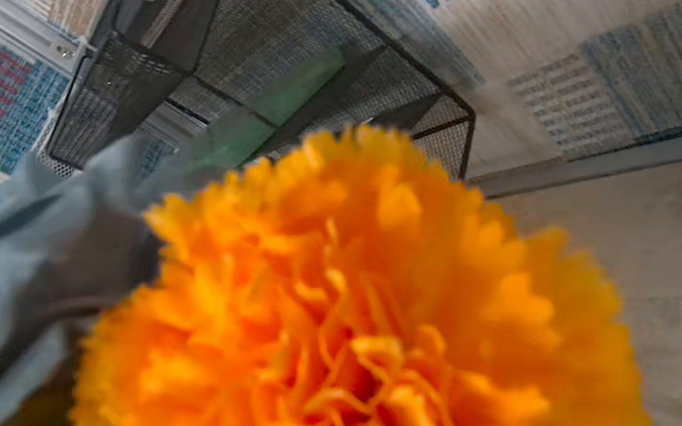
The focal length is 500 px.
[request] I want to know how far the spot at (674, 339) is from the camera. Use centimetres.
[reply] About 33.8 cm.
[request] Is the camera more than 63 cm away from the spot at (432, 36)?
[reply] no
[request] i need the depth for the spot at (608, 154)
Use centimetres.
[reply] That's 46.6 cm.
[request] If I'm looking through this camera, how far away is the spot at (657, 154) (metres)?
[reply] Around 0.435 m.
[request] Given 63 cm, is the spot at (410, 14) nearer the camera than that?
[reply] yes
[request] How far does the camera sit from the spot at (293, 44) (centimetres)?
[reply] Maybe 52.2 cm.
